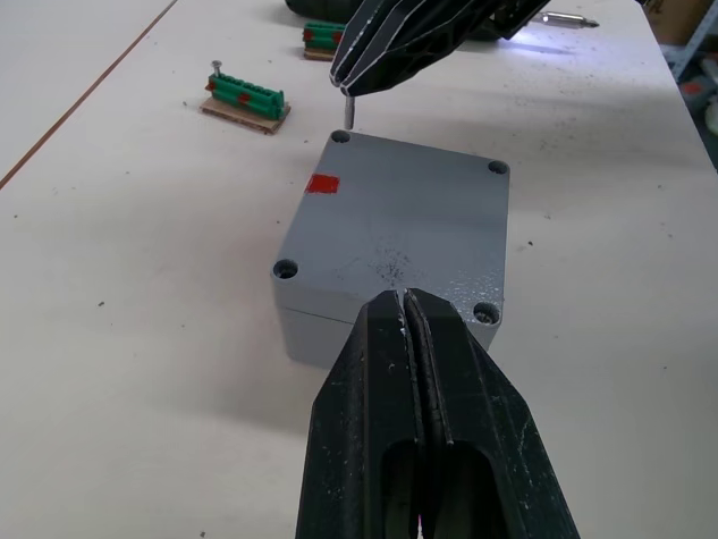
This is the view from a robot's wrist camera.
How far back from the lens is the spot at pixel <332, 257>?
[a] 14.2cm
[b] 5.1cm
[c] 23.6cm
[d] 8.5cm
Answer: a
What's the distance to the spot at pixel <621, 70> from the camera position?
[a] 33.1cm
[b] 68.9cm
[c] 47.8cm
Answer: a
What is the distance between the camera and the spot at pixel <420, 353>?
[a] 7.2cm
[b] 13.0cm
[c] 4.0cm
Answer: a
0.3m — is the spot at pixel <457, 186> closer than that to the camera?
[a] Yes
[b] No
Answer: a
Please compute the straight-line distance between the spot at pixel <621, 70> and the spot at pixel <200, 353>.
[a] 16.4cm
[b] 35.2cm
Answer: b
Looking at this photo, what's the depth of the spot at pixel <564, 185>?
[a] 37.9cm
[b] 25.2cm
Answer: b
